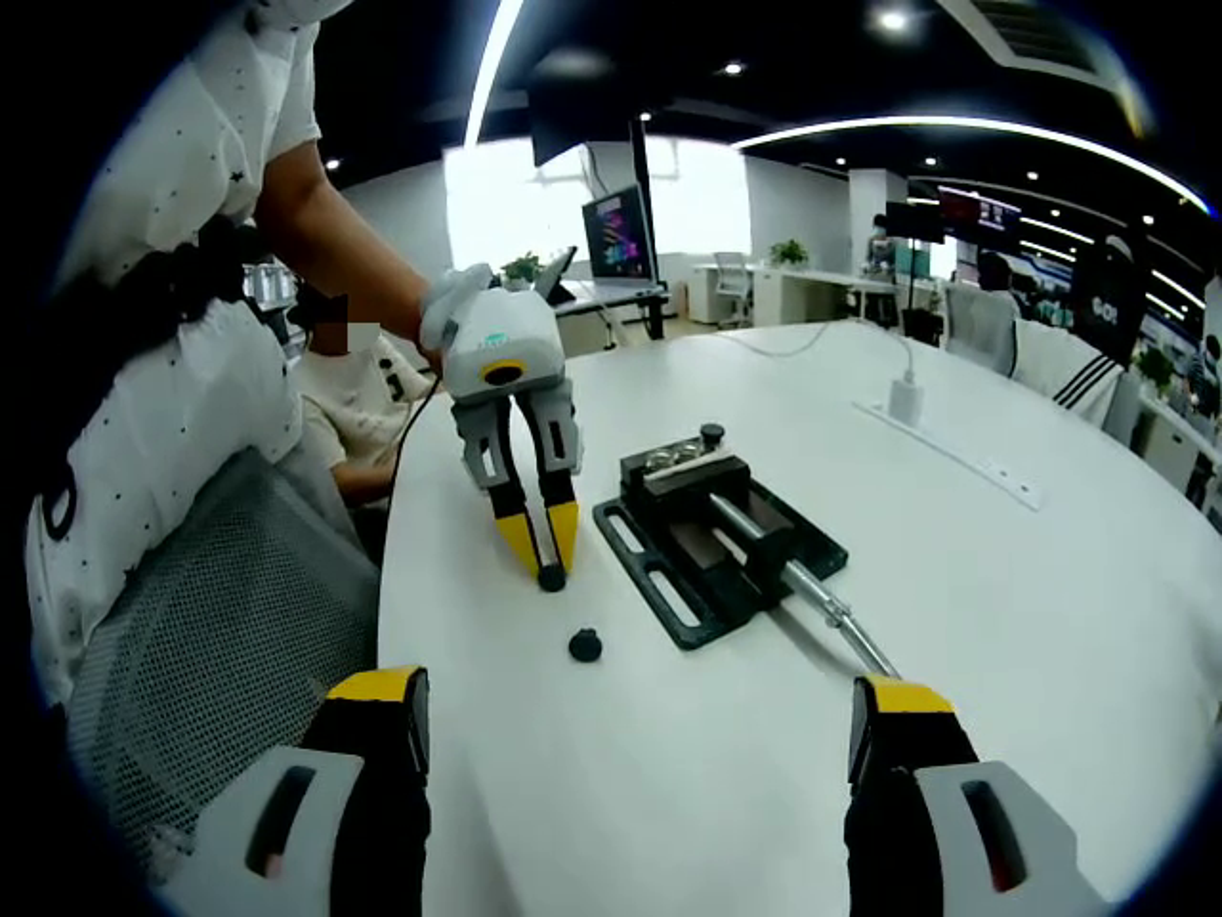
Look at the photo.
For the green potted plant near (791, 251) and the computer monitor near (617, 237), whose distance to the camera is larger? the green potted plant
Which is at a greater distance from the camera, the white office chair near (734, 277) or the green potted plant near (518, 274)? the white office chair
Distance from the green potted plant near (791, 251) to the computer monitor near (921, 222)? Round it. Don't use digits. one hundred thirty-seven centimetres
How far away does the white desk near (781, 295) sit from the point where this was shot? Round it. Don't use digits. three hundred eighteen centimetres
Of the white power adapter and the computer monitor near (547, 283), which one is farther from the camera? the computer monitor
